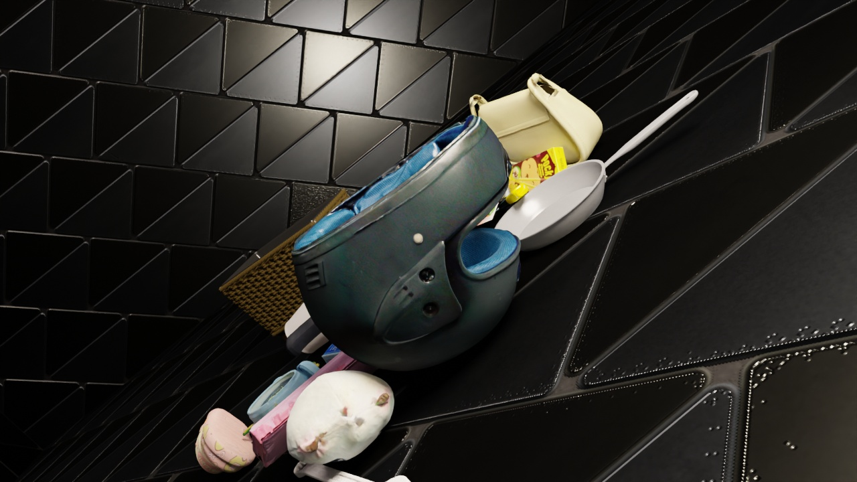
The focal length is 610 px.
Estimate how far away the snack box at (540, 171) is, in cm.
111.9
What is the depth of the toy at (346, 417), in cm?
76.5
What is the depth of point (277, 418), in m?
0.83
